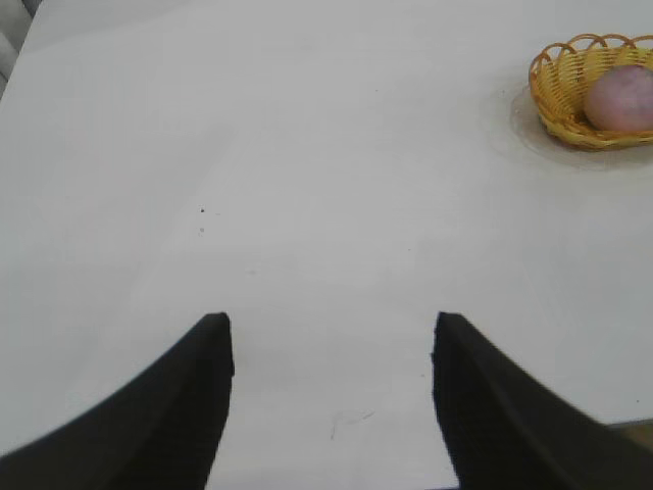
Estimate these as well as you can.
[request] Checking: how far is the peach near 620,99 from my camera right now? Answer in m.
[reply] 0.432m
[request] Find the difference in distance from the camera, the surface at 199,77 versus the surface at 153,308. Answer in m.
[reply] 0.146m
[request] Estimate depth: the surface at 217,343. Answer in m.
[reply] 0.106m
